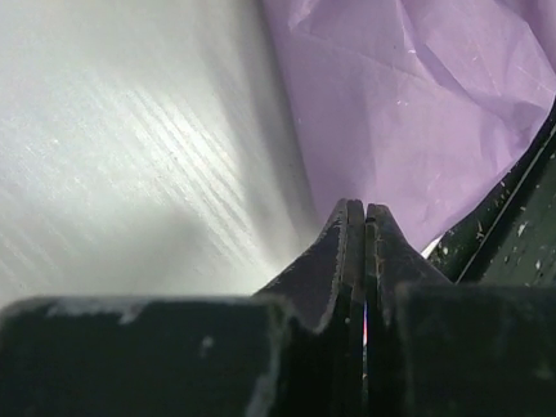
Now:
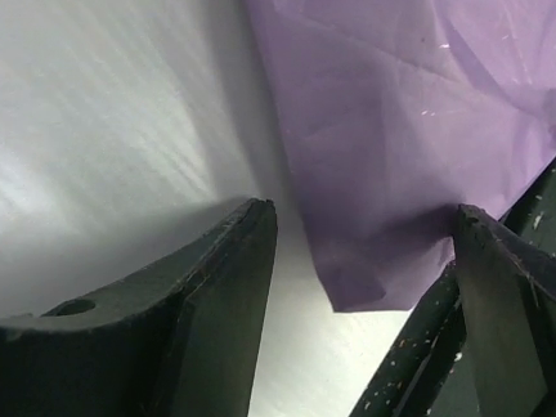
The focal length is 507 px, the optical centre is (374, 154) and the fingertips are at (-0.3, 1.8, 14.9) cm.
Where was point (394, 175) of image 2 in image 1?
[378, 157]
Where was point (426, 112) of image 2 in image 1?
[401, 102]
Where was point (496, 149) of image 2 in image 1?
[464, 138]
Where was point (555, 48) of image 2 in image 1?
[519, 69]
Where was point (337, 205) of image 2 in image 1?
[335, 178]
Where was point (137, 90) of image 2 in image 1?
[188, 91]
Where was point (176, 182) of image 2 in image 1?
[214, 160]
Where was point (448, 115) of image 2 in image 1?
[419, 105]
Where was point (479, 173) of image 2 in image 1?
[451, 156]
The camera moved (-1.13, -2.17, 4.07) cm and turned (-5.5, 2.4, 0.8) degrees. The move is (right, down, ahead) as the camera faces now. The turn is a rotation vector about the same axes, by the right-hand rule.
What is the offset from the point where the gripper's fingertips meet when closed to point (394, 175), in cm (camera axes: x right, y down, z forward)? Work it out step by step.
In image 1: (378, 157)
Lens distortion: small
With the camera's turn undone = (378, 157) rotated by (5.5, -2.4, -0.8) degrees = (356, 108)
Disparity in y = 108 − 175 = -67 px
Pixels from centre = 108 − 154 = -46 px
Depth = (focal length × move down − pixels from centre × move ahead) ÷ disparity = (507 × (-2.17) − (-46) × 4.07) ÷ (-67) = (-1100.19 − (-187.22)) ÷ (-67) = -912.97 ÷ (-67) = 13.6 cm
Right of the camera = (x − centre x) × depth ÷ focal length = (394 − 374) × 13.6 ÷ 507 = 0.5 cm
Down from the camera = (y − centre y) × depth ÷ focal length = (175 − 154) × 13.6 ÷ 507 = 0.6 cm
From the fingertips = (right, down, depth) − fingertips = (0.5, 0.6, 13.6) − (-0.3, 1.8, 14.9) = (0.8, -1.2, -1.3) cm
Is that point where the fingertips would close? no
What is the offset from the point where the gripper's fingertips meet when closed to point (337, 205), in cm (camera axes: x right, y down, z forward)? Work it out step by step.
In image 1: (335, 178)
Lens distortion: small
With the camera's turn undone = (335, 178) rotated by (5.5, -2.4, -0.8) degrees = (314, 130)
Disparity in y = 130 − 205 = -75 px
Pixels from centre = 130 − 154 = -24 px
Depth = (focal length × move down − pixels from centre × move ahead) ÷ disparity = (507 × (-2.17) − (-24) × 4.07) ÷ (-75) = (-1100.19 − (-97.68)) ÷ (-75) = -1002.51 ÷ (-75) = 13.4 cm
Right of the camera = (x − centre x) × depth ÷ focal length = (337 − 374) × 13.4 ÷ 507 = -1.0 cm
Down from the camera = (y − centre y) × depth ÷ focal length = (205 − 154) × 13.4 ÷ 507 = 1.3 cm
From the fingertips = (right, down, depth) − fingertips = (-1.0, 1.3, 13.4) − (-0.3, 1.8, 14.9) = (-0.7, -0.5, -1.5) cm
Is that point where the fingertips would close? maybe
